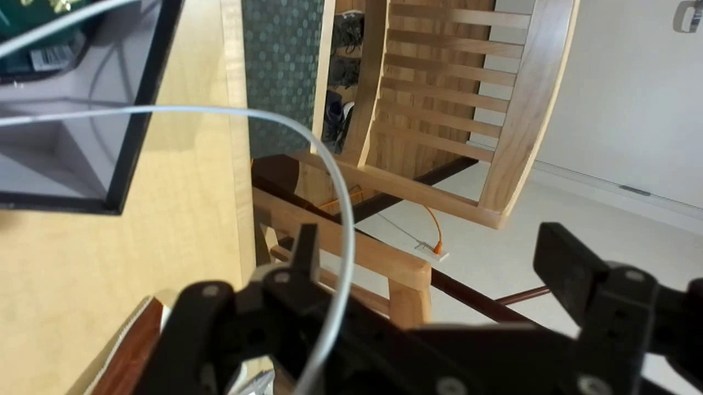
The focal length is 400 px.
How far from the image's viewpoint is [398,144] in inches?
77.18

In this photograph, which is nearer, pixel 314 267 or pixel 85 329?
pixel 314 267

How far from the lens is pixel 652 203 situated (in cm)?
224.4

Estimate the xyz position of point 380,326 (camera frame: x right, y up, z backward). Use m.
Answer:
(0.006, -0.028, -0.088)

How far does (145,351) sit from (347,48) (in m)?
1.218

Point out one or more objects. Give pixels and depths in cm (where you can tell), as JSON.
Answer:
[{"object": "box", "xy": [130, 164], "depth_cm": 20.1}, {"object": "cable", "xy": [346, 219]}]

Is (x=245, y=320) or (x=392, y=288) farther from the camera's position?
(x=392, y=288)

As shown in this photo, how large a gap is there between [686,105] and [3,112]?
2.674 metres

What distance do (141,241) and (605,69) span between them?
2.571 m

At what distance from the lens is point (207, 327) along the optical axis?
0.093 meters

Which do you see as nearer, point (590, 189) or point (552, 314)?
point (552, 314)

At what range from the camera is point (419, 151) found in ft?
6.981

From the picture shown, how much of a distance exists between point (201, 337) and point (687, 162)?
272.6 centimetres

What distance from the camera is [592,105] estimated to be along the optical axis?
2320 mm

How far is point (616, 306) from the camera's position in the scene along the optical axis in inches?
3.70

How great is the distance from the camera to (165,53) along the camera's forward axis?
0.191 meters

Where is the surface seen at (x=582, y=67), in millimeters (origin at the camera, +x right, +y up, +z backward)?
(1300, 748, -2292)

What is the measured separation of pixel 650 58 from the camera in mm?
2097
